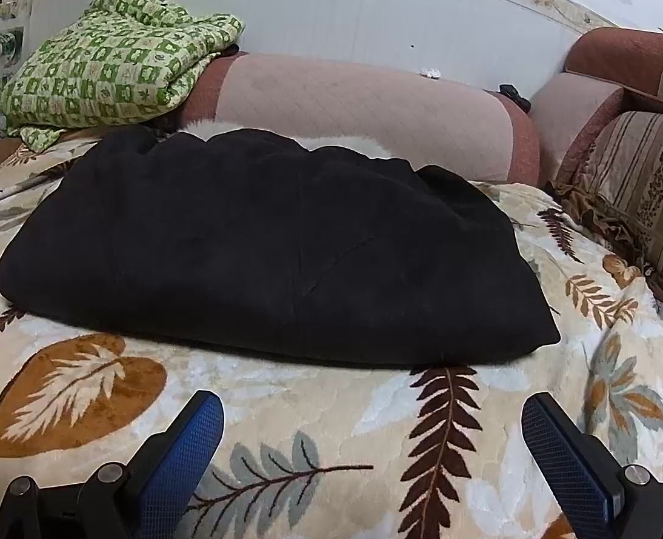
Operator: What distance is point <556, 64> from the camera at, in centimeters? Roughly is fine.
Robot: About 84 cm
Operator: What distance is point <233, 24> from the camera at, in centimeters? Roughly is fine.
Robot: About 75 cm
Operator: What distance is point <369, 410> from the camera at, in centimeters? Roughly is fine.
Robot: About 24 cm
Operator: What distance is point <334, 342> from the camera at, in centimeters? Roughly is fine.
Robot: About 25 cm
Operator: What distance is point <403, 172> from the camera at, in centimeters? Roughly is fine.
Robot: About 38 cm
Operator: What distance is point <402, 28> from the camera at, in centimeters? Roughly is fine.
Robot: About 83 cm
